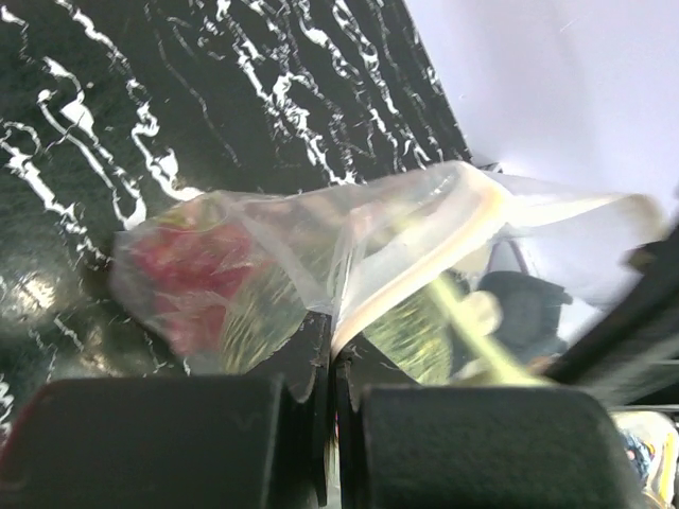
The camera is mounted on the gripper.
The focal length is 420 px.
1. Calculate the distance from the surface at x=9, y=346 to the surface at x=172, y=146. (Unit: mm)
164 mm
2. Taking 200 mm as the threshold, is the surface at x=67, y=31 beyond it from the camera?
Yes
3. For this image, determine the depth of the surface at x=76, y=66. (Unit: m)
0.267 m
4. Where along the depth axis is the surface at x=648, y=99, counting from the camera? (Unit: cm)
49.4 cm
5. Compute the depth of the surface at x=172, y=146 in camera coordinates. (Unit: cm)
30.5 cm
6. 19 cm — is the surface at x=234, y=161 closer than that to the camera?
No
